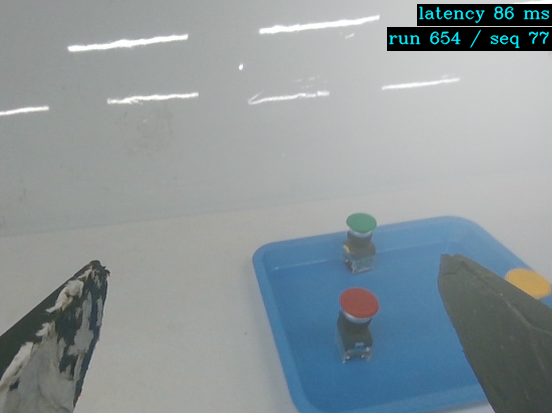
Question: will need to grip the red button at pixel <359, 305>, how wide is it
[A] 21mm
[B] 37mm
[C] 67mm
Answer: B

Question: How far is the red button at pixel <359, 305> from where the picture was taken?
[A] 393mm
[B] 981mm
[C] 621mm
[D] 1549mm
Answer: A

